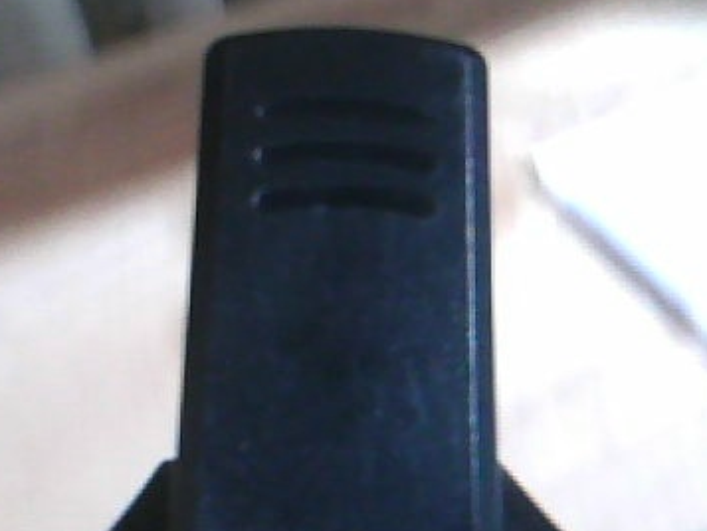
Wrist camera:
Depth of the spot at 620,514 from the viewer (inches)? 10.0 in.
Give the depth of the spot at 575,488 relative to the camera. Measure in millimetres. 261 mm.
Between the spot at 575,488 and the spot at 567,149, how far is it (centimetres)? 14.2 cm.
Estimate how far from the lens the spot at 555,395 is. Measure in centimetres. 28.2 cm.
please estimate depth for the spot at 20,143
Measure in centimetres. 39.9 cm.
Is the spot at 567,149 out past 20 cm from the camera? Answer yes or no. Yes.
